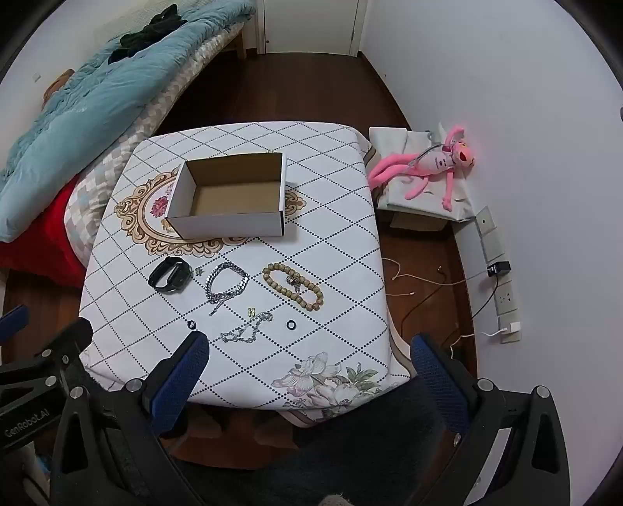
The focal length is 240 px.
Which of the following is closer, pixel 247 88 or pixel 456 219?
pixel 456 219

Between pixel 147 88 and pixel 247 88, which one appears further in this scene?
pixel 247 88

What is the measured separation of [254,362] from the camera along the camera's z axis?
0.986ft

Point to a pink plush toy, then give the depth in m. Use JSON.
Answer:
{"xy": [432, 162], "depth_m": 0.702}

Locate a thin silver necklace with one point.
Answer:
(245, 327)

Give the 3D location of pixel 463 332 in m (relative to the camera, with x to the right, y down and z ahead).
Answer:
(0.567, 0.251, 0.729)

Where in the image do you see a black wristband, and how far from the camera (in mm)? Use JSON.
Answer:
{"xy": [170, 274], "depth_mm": 305}

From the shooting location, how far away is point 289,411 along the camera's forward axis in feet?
0.991

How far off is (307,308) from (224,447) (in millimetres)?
639

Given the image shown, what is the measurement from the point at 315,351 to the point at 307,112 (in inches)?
50.32

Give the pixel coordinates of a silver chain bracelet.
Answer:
(227, 286)

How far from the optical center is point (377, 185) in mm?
729

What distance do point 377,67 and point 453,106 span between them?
3.494 feet

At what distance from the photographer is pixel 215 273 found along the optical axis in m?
0.341

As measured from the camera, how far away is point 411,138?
2.631ft

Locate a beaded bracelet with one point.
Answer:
(293, 286)

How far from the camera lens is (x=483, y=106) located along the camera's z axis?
19.44 inches

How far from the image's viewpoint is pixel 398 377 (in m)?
0.316

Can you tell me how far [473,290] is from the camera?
697 millimetres

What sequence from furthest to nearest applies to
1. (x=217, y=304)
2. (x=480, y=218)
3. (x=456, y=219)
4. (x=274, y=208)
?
(x=456, y=219)
(x=480, y=218)
(x=274, y=208)
(x=217, y=304)

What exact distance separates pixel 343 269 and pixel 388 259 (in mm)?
538

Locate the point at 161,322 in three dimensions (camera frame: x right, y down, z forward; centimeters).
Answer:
(-22.5, 8.8, 30.8)
